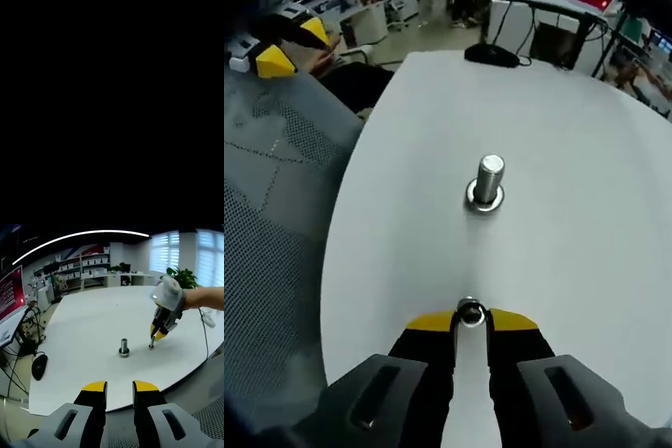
- Of the two, the threaded stud at (x=487, y=181) and the white desk at (x=599, y=243), which is closest to the camera?
- the threaded stud
- Could you estimate how far the spot at pixel (x=395, y=299) is from the camera?
- 17.4 centimetres
- Distance of the spot at pixel (x=603, y=273) from camera < 40 centimetres? Yes or no?
- yes
- The spot at pixel (x=570, y=200) — depth?
- 19.9 centimetres
- The spot at pixel (x=572, y=240) — depth?
- 18.4 centimetres
